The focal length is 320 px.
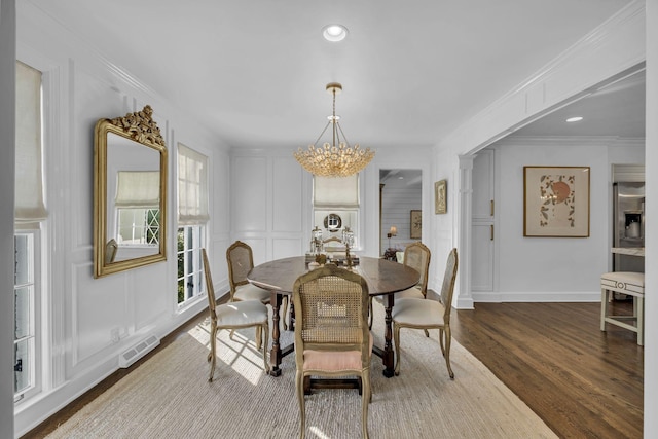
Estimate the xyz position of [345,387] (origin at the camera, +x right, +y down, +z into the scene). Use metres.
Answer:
(0.12, 1.23, 2.37)

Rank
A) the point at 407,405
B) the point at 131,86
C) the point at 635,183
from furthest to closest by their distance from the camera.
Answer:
the point at 635,183, the point at 131,86, the point at 407,405

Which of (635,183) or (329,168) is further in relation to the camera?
(635,183)

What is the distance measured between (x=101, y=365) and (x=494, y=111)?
430 centimetres

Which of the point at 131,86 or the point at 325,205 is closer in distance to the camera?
the point at 131,86

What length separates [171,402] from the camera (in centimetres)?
219

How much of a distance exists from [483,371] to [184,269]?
3.54 metres

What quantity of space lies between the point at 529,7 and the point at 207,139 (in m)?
3.99

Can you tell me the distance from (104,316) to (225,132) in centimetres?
295

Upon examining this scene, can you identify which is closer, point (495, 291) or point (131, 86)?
point (131, 86)

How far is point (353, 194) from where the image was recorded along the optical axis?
5.59 metres

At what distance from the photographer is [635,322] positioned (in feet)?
11.6

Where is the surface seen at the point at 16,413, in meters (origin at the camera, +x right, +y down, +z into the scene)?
(-1.78, 1.11, 1.84)

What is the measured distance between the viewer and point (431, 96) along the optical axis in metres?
3.23

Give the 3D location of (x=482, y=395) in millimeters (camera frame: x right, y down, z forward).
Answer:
(1100, 1258, 2301)

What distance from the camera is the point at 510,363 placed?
9.20 feet

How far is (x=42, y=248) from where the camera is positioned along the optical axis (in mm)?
2018

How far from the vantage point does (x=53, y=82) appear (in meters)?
2.05

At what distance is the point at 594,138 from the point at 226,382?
5648mm

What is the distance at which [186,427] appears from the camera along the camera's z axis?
1.95m

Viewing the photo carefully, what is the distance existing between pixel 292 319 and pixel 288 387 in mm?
1110

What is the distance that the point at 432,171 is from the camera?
5.57 m

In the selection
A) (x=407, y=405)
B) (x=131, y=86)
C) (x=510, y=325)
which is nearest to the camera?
(x=407, y=405)
